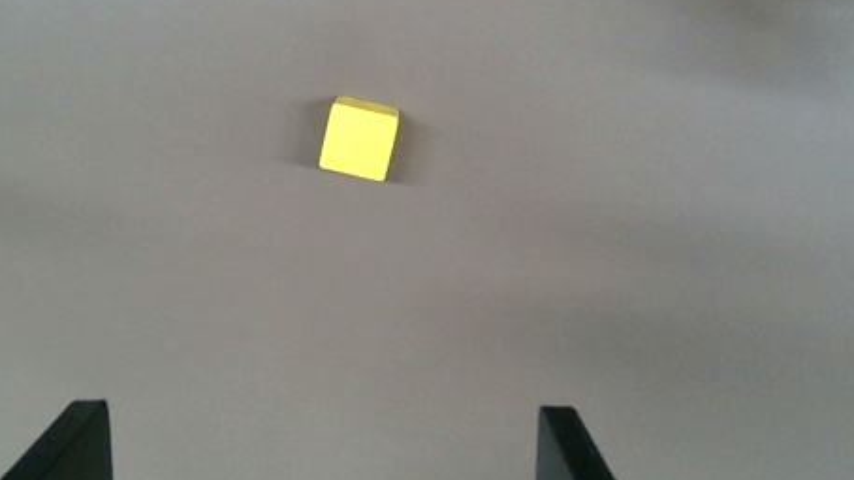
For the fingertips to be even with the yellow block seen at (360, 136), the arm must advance 36.9 centimetres.
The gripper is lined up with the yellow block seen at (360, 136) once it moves 0.1 centimetres right and 3.4 centimetres up.
